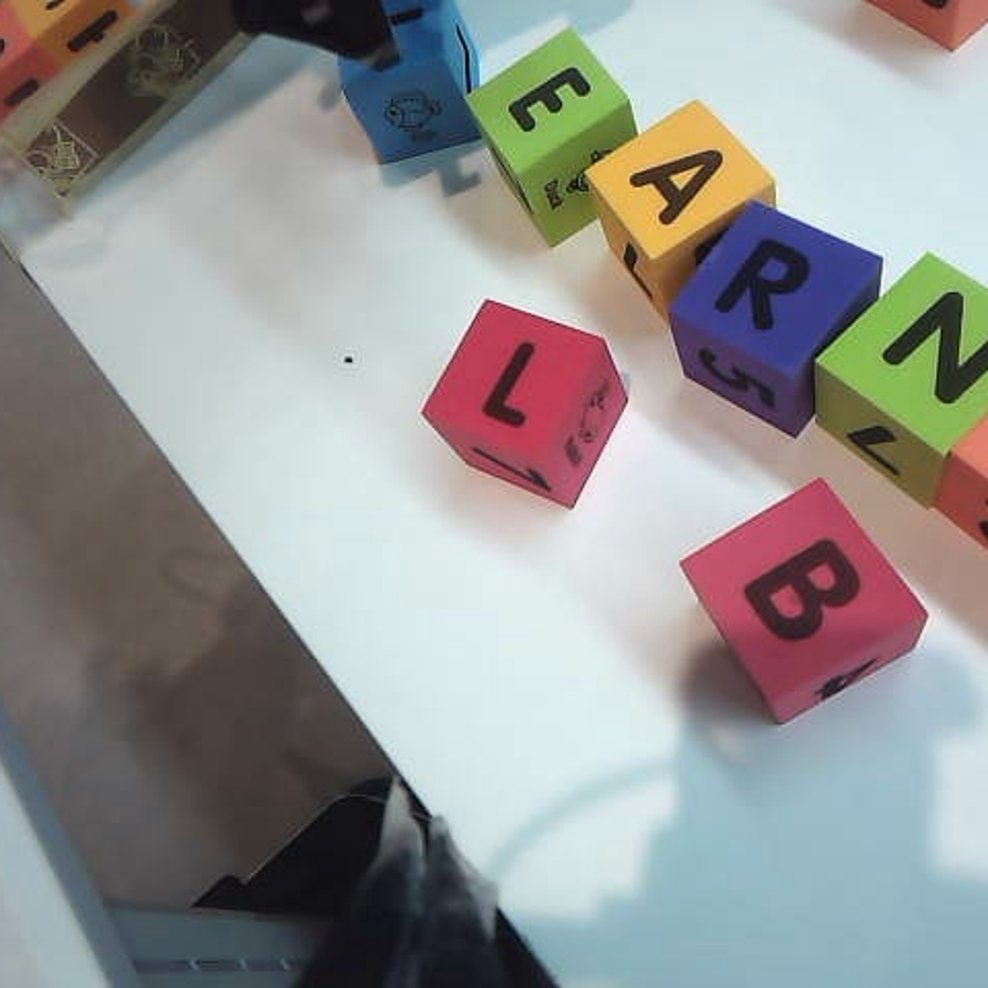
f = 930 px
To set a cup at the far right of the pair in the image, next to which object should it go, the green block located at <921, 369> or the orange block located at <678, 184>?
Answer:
the green block
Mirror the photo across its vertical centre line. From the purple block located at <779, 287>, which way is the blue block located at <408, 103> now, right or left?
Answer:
right
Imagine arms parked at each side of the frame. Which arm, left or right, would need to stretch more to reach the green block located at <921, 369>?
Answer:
left
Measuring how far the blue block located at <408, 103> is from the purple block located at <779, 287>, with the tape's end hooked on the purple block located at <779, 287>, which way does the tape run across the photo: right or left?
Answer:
left
